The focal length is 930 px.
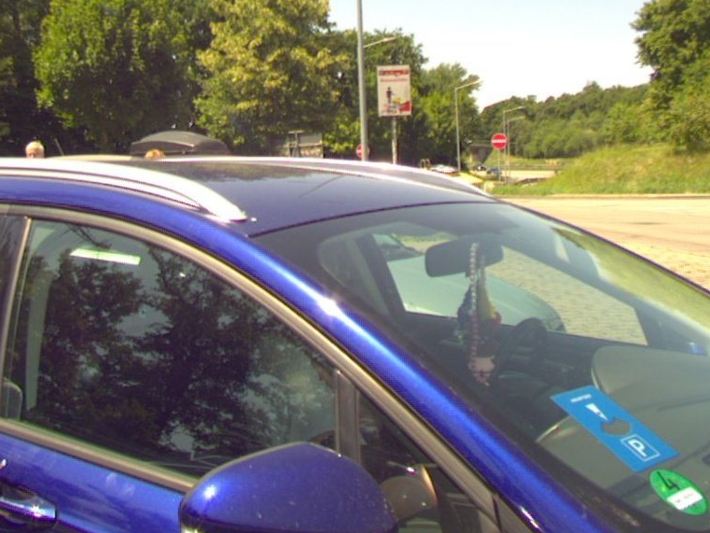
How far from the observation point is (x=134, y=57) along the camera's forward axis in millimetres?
33280

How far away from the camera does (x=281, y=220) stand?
253 centimetres

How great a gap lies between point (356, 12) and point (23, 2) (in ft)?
97.8

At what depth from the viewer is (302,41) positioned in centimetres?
2407

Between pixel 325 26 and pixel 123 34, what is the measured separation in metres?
12.9

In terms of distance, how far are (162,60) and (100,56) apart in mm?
2639

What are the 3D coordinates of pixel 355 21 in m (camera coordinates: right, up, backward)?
(0.00, 6.95, -26.90)

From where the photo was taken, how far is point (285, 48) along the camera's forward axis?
2361 cm

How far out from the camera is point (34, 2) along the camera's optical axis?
4697 centimetres

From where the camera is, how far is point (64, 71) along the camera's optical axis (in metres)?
32.9

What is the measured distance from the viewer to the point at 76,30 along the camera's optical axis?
33021 mm

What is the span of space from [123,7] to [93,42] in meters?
2.39

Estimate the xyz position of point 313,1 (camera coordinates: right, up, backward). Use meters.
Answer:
(-1.11, 6.88, -24.43)

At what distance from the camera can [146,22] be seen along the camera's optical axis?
33962mm

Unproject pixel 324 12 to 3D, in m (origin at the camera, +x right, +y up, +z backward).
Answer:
(-0.81, 6.36, -23.66)

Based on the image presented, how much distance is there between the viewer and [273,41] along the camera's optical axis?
76.8ft
